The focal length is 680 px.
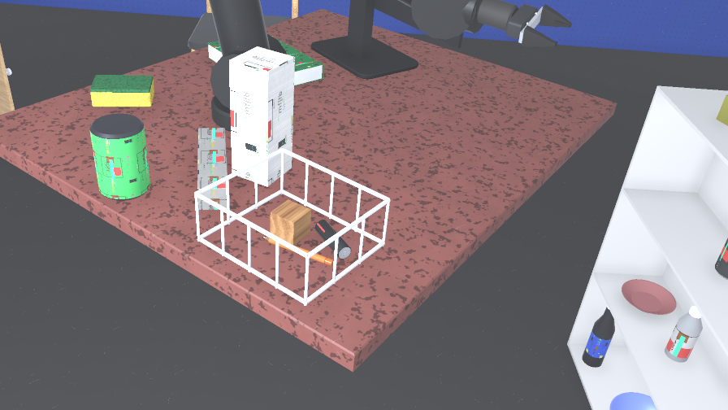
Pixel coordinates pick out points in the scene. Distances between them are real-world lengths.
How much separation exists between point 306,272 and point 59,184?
472mm

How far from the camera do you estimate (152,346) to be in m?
1.963

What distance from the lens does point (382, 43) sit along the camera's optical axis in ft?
5.300

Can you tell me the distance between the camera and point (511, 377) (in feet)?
6.510

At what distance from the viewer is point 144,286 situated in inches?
85.57

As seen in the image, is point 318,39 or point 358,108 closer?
point 358,108

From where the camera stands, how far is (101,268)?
7.310ft

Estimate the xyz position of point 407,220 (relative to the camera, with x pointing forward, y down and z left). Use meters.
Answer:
(1.022, 0.023, -0.066)

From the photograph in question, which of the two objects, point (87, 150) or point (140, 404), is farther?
point (140, 404)

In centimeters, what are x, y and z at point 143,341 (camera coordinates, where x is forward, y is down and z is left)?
(197.8, 39.9, 64.6)

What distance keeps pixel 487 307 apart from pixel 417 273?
138.0cm

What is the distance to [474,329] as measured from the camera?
2140mm

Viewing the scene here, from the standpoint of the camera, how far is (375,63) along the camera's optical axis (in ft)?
4.938

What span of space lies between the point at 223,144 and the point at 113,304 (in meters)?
1.214

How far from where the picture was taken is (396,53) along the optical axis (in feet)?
5.152

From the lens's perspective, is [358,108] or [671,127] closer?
[358,108]

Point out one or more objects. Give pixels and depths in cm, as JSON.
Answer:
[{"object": "cube", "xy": [291, 222], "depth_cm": 92.4}, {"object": "sponge", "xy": [122, 90], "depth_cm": 123.1}, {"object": "box", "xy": [262, 112], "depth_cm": 99.9}]

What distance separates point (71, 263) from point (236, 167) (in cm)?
141.5
